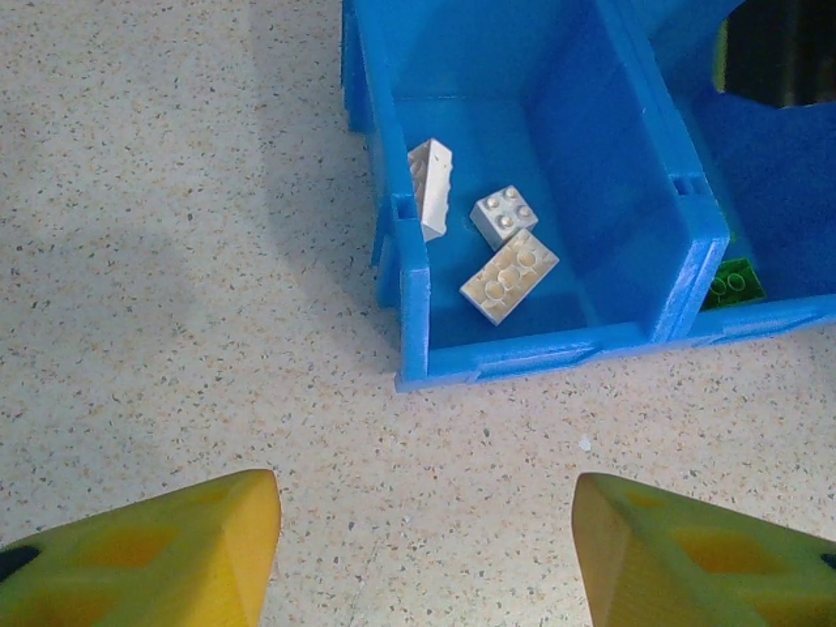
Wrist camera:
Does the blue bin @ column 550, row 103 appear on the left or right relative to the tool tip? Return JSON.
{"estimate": "right"}
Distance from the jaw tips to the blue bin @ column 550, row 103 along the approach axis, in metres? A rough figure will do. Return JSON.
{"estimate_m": 0.32}
